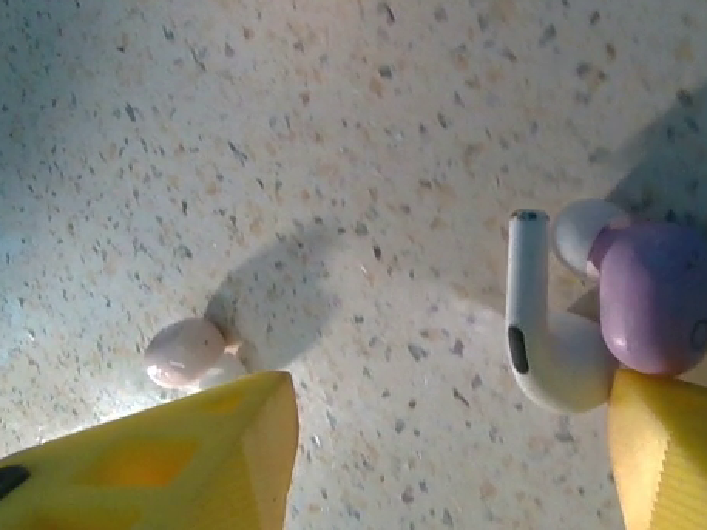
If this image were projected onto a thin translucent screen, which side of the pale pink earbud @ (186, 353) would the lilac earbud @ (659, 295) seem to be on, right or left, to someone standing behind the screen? Left.
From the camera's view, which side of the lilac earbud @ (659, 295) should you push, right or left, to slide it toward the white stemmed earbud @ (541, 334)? Right.
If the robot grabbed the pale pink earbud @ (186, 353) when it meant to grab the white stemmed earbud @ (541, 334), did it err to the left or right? Left.
